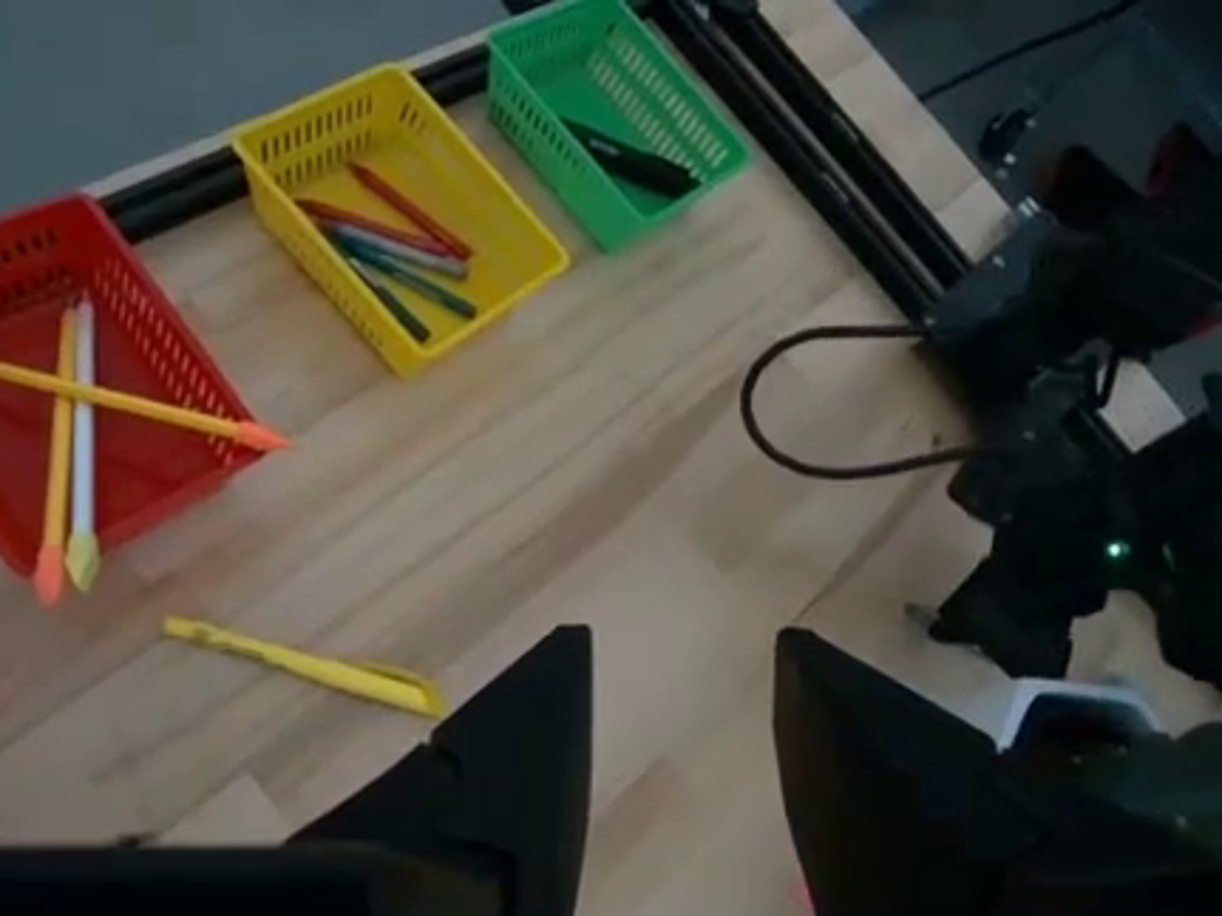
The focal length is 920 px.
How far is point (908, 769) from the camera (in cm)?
7.1
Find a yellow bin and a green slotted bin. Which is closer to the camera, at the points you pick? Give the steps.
Yellow bin: pixel (372, 123), depth ≈ 52.3 cm
Green slotted bin: pixel (582, 66), depth ≈ 63.0 cm
Compare the depths: 52.3 < 63.0
Answer: yellow bin
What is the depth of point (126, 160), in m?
1.361
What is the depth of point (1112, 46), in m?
2.172
